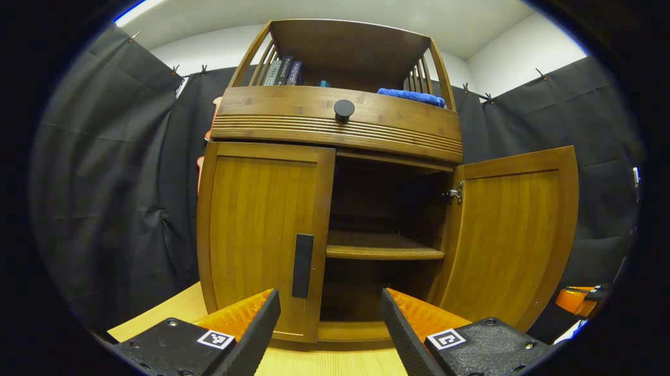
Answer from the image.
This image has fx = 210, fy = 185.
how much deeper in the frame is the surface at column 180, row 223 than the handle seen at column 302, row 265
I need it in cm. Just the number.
56.3
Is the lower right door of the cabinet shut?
No, the lower right door is swung open.
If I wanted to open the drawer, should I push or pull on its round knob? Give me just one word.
Pull
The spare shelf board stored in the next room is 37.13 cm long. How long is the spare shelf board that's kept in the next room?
37.13 cm
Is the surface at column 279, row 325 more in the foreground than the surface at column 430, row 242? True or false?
true
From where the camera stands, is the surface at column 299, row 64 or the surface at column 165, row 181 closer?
surface at column 299, row 64
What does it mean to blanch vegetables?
Boil briefly, then chill in ice water
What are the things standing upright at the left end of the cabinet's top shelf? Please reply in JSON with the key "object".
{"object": "books"}
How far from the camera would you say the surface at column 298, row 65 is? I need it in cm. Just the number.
58.8
